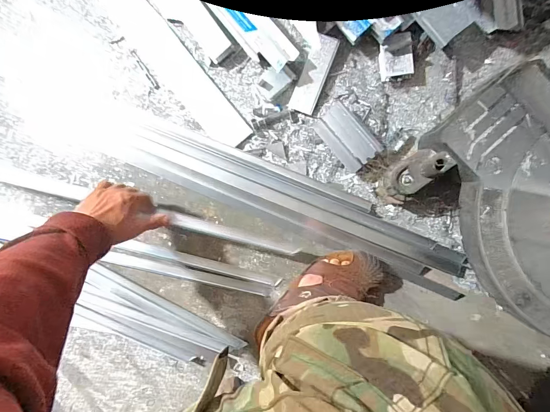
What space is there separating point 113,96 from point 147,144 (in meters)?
0.112

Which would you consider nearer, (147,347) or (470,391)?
(470,391)

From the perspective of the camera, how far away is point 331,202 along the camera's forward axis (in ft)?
1.936

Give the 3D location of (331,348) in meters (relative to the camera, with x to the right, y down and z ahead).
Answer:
(0.032, 0.081, 0.184)

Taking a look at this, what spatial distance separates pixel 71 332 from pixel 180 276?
242 millimetres

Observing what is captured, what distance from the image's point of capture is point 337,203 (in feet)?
1.927

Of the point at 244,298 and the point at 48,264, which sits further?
the point at 244,298

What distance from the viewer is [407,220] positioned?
0.582 metres

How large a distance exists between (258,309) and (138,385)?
276mm

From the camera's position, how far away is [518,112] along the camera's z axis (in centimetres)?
43.6

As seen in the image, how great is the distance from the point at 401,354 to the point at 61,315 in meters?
0.323

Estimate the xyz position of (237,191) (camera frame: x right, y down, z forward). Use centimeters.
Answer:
(-7.0, -2.7, 60.6)

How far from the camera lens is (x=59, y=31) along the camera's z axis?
2.023 ft

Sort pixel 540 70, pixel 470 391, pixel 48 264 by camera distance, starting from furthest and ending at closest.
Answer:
pixel 540 70 > pixel 48 264 > pixel 470 391

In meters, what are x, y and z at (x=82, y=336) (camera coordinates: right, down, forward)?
(-0.372, 0.253, 0.632)

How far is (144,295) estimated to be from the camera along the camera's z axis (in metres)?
0.627

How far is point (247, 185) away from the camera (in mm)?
603

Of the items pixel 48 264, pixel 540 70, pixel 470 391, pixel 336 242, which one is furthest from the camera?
pixel 336 242

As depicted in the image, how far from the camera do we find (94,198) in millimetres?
486

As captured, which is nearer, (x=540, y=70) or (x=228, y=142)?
(x=540, y=70)

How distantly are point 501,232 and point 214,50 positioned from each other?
546 mm

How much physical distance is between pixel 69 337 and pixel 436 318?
697 millimetres

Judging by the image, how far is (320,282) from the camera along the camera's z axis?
1.841 ft
